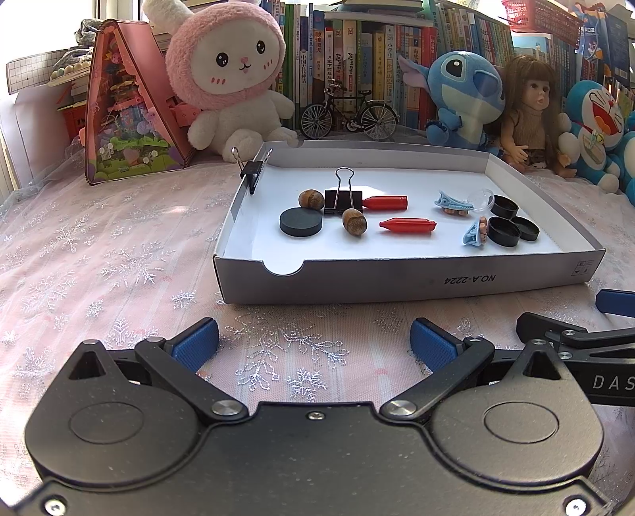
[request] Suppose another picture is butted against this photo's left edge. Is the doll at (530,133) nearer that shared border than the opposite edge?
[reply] no
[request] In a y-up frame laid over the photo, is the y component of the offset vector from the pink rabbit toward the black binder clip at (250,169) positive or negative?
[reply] negative
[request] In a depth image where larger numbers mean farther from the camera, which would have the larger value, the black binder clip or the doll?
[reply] the doll
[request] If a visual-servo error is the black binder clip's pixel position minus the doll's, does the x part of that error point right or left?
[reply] left
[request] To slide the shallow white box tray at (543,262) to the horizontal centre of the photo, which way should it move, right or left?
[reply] left
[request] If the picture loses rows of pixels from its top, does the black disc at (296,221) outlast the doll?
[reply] yes
